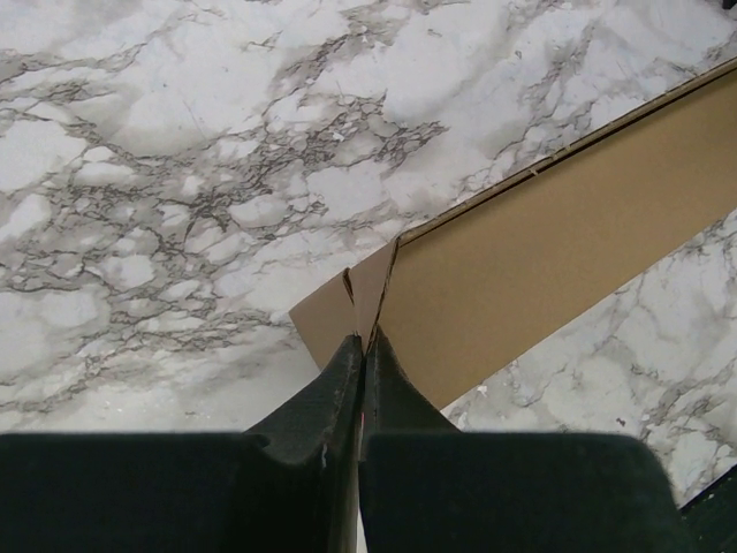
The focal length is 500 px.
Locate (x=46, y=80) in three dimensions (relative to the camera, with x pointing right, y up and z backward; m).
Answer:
(-0.211, 0.129, -0.337)

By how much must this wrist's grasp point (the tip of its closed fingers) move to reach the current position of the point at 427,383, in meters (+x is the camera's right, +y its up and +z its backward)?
(0.022, -0.018, -0.031)

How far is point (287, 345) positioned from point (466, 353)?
0.627 feet

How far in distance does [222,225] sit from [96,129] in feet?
0.336

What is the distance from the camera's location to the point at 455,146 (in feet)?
1.324

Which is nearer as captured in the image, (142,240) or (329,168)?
(142,240)

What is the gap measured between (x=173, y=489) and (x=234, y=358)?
32.1 centimetres

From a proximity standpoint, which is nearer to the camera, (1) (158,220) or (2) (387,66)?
(1) (158,220)

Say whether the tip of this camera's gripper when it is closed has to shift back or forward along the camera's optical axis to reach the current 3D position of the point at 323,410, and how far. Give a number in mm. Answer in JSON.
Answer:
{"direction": "back", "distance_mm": 60}

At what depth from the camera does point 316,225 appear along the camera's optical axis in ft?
1.204

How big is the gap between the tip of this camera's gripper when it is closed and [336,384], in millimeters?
47

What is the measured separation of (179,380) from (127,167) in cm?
14.7

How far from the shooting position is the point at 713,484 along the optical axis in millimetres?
427

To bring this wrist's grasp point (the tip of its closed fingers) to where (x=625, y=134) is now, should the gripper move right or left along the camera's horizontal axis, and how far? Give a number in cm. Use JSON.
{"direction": "right", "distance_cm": 11.4}

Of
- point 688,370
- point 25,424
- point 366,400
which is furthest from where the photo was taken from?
point 688,370

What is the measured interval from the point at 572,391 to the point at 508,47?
299mm

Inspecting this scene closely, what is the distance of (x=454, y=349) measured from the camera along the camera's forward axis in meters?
0.183

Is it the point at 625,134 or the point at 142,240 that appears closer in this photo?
the point at 625,134

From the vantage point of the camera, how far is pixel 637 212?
21.0 cm

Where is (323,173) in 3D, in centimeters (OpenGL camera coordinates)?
(-3.3, 7.6, -37.4)

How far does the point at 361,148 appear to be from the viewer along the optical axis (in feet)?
1.259

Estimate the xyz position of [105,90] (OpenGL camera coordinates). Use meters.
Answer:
(-0.178, 0.126, -0.344)

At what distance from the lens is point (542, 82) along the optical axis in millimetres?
434

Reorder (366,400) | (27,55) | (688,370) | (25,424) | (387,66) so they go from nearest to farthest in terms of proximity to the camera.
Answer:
(366,400) → (25,424) → (27,55) → (387,66) → (688,370)

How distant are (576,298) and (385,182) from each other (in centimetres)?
21.5

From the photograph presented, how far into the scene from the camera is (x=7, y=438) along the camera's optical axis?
0.035 m

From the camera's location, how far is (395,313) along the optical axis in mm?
179
